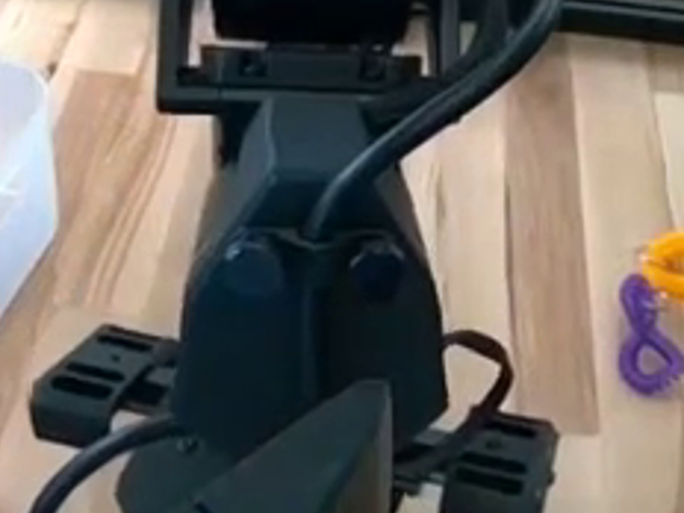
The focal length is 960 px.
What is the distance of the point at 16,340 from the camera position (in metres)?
0.463

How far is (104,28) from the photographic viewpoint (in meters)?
0.611

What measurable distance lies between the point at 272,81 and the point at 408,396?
8.9 centimetres

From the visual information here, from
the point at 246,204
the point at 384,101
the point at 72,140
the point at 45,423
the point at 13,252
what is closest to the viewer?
the point at 246,204

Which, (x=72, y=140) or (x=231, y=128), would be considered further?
(x=72, y=140)

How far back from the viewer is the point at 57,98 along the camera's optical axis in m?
0.571

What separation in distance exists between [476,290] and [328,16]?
10.03 inches

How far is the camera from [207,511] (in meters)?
0.075

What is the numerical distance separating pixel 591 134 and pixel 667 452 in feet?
0.707

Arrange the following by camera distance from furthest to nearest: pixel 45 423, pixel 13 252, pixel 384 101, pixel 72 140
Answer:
pixel 72 140 > pixel 13 252 > pixel 45 423 > pixel 384 101

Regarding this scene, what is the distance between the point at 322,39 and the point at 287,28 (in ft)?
0.033

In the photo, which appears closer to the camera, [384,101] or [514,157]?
[384,101]

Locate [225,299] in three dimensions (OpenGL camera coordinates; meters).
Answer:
(-0.024, -0.009, -0.209)

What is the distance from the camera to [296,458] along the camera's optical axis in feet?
0.279

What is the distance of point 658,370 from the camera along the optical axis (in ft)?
1.484

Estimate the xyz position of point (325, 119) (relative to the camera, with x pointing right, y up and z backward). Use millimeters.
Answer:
(-3, 32, -227)

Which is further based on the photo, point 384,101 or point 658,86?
point 658,86

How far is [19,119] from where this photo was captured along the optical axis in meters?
0.489

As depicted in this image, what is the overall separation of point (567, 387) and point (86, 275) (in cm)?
24.2

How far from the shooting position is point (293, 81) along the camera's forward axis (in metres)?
0.252

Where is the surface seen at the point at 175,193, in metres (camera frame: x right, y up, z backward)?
(-0.087, 0.034, -0.526)

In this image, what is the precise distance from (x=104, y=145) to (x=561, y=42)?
0.972ft

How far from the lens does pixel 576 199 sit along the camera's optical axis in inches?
20.94
